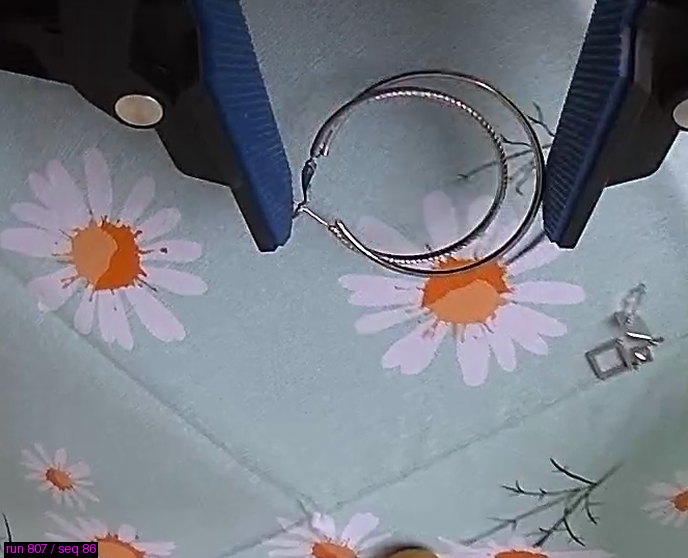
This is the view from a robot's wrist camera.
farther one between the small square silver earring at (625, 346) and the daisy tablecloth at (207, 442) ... the daisy tablecloth
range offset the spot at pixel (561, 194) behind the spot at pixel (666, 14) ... 4.1 cm
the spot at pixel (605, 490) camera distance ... 20.6 cm
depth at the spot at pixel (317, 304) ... 17.5 cm
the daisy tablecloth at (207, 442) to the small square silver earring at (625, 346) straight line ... 13.9 cm
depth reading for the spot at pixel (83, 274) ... 17.6 cm
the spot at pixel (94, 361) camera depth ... 19.5 cm
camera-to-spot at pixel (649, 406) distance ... 18.2 cm
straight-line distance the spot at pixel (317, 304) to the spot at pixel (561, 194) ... 8.3 cm
